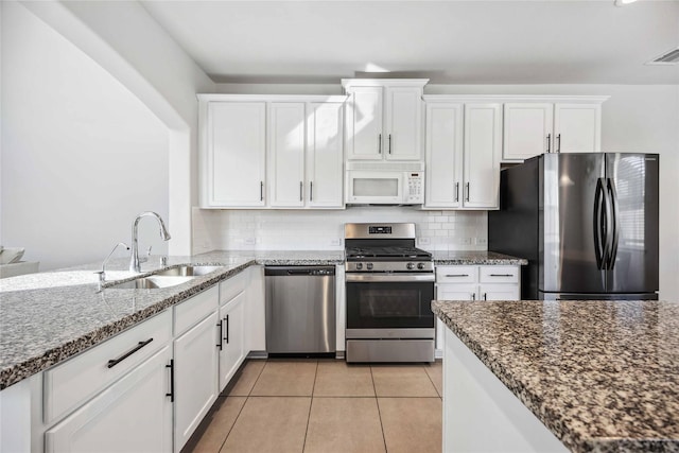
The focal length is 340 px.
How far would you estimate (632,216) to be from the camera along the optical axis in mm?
2633

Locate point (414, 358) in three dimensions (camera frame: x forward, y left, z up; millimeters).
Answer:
(2943, -647, -1138)

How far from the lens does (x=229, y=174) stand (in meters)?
3.28

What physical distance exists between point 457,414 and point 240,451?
4.35ft

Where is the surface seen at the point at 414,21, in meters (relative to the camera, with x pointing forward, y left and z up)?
(2.46, -0.54, 1.48)

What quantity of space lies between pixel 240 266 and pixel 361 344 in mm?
1227

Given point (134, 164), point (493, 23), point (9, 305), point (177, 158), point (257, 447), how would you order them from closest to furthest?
point (9, 305), point (257, 447), point (493, 23), point (177, 158), point (134, 164)

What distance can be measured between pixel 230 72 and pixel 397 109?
168cm

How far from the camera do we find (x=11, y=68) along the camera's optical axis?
13.0 ft

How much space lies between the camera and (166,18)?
2.45 m

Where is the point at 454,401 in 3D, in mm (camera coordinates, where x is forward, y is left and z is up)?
(1222, -413, -629)

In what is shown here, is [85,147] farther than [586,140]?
Yes

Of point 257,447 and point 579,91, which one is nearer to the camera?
point 257,447

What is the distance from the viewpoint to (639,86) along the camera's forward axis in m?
3.58

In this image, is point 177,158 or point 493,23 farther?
point 177,158

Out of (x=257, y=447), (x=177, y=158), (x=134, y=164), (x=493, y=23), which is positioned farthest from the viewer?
(x=134, y=164)

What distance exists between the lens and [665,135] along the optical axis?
11.7 feet

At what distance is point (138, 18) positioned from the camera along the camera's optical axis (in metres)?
2.29

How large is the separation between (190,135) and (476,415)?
3.10 metres

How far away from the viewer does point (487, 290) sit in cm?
301

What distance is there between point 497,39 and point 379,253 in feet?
6.53

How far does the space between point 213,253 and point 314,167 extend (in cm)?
135

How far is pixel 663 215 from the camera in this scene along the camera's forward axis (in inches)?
139
